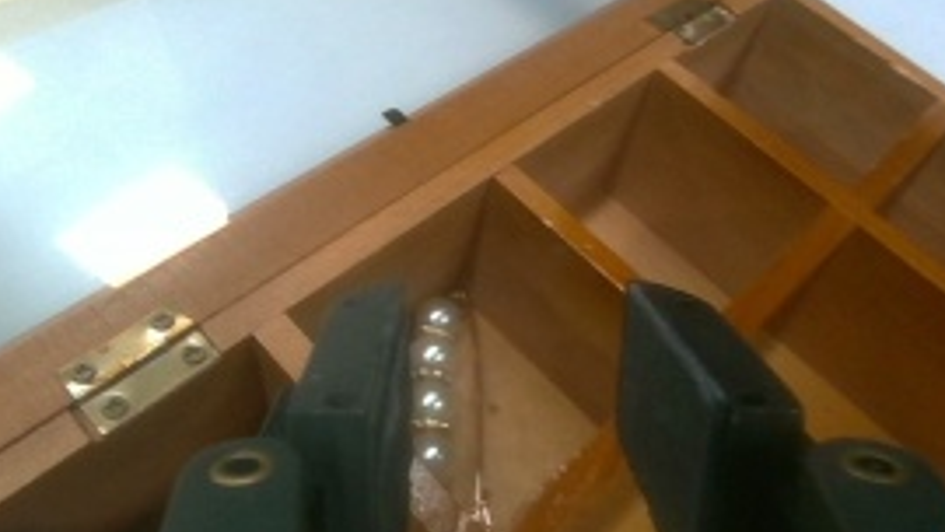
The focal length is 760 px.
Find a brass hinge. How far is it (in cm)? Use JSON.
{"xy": [159, 351], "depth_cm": 13.7}
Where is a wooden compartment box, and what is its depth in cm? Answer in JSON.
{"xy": [743, 162], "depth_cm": 19.4}
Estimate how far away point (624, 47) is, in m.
0.204
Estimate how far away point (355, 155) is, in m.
0.171
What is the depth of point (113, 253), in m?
0.200
